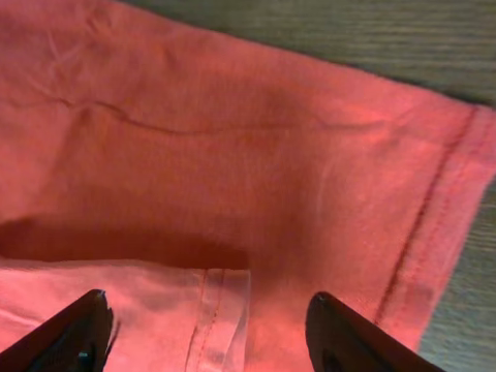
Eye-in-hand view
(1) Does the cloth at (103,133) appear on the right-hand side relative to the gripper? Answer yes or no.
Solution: no
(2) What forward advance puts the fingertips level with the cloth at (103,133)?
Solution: 67 mm
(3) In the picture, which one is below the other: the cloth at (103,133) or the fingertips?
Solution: the fingertips
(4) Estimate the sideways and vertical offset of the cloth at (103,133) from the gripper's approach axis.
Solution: left by 45 mm, then up by 31 mm
